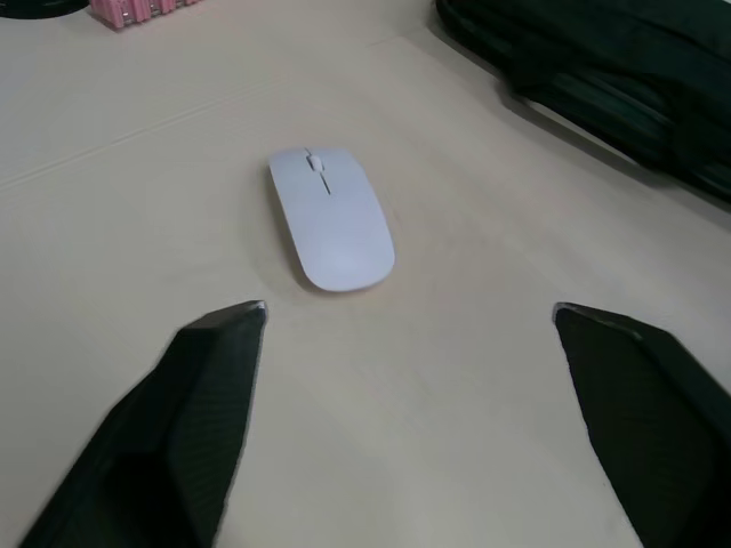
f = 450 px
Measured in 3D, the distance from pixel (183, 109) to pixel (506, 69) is 10.5 in.
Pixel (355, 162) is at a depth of 11.1 in.
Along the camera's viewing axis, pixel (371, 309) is 9.5 in out.
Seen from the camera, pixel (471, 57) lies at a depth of 16.2 in.
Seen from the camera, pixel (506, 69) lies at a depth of 15.1 in.
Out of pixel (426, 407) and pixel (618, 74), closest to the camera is pixel (426, 407).
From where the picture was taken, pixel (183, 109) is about 12.6 in away.
